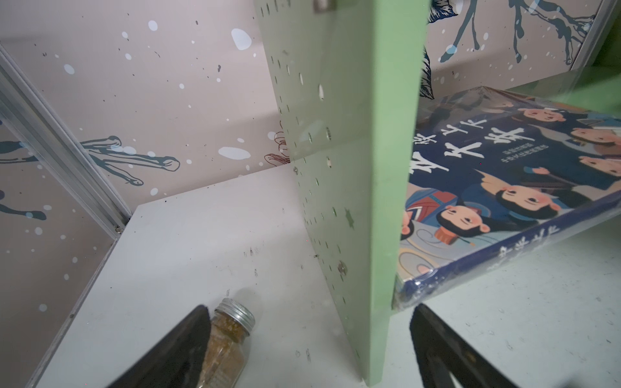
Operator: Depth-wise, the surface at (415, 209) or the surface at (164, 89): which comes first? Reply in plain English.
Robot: The surface at (415, 209), I think.
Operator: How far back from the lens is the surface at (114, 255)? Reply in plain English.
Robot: Depth: 36.2 cm.
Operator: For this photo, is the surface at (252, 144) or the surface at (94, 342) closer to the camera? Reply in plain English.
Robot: The surface at (94, 342) is closest.
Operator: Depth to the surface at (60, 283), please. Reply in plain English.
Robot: Looks like 34.5 cm.
